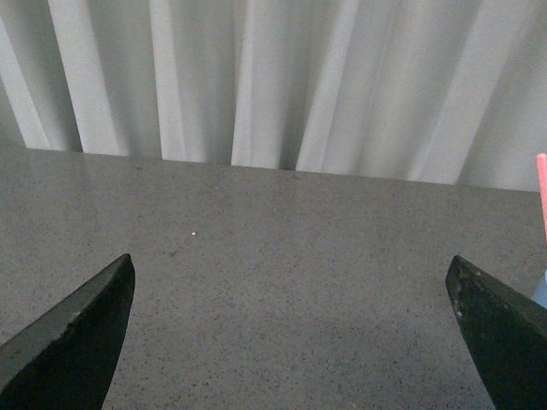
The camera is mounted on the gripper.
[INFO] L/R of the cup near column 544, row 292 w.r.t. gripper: right
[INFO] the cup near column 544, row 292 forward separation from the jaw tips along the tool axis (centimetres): 16.1
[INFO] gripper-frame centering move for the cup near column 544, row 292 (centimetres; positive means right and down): [24.9, 17.3]
